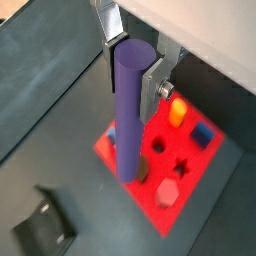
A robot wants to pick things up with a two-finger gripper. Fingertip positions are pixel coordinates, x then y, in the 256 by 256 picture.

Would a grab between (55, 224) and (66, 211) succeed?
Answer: Yes

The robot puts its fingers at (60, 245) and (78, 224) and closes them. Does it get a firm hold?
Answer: No

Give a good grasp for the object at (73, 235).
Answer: [[48, 220], [69, 208]]

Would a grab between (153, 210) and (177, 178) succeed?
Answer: Yes

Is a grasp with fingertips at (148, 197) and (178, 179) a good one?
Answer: Yes

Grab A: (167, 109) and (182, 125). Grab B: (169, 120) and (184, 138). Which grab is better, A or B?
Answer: A

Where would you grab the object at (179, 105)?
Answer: [[160, 116], [192, 113]]

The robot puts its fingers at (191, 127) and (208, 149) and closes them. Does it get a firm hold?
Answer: Yes

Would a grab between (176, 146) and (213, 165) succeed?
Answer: No

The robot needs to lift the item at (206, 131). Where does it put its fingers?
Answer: [[183, 132], [219, 140]]

